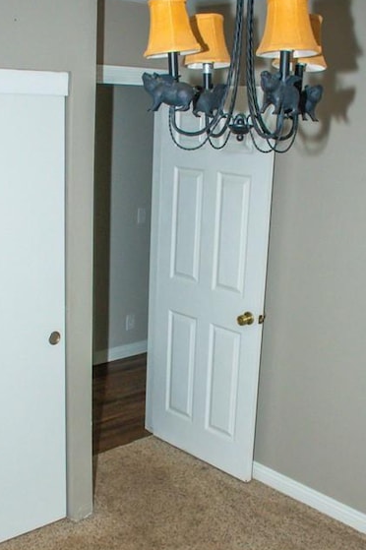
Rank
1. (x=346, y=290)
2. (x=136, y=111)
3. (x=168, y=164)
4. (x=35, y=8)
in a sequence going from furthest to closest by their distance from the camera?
(x=136, y=111)
(x=168, y=164)
(x=346, y=290)
(x=35, y=8)

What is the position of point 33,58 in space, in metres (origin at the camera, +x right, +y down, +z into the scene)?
(-0.59, -0.86, 2.85)

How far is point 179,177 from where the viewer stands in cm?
390

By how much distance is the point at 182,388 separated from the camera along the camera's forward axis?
408 centimetres

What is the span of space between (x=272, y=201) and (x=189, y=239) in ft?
1.82

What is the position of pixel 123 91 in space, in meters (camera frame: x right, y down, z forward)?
(-0.43, -1.31, 5.10)

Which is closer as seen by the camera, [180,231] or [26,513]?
[26,513]

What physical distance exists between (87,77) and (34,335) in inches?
44.4

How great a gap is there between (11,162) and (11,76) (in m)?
0.33

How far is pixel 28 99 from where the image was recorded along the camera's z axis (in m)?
2.86

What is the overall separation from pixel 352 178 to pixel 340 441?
125 cm

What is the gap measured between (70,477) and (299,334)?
51.7 inches

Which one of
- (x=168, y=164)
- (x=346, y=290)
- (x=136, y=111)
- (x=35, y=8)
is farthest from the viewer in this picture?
(x=136, y=111)

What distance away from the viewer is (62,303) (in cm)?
317

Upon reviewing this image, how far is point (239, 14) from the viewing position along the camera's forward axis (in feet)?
6.07

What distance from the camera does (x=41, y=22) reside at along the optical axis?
2.83 metres

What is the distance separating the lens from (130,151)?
523cm

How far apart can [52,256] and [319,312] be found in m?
1.30

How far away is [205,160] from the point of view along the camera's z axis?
147 inches

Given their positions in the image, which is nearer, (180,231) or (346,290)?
(346,290)

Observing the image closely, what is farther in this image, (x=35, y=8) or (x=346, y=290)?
(x=346, y=290)

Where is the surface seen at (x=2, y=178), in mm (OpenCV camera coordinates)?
(-726, -387, 2858)

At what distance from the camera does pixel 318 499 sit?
11.7 ft
